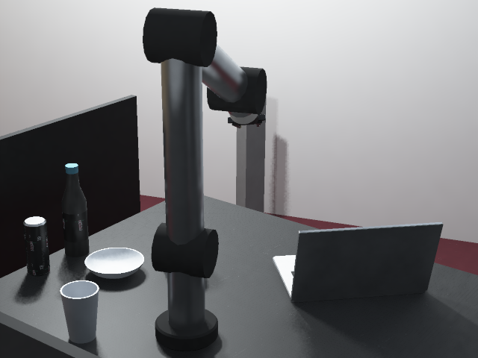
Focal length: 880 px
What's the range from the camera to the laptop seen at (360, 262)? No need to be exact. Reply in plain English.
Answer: The depth is 1.9 m.
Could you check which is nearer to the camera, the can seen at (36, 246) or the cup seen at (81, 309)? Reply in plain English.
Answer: The cup, I think.
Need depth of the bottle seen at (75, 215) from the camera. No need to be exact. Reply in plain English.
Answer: Close to 2.1 m.
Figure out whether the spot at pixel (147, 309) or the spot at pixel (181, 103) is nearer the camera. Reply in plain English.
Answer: That's the spot at pixel (181, 103).
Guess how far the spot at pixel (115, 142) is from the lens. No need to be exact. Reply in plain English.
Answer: 2.6 m.
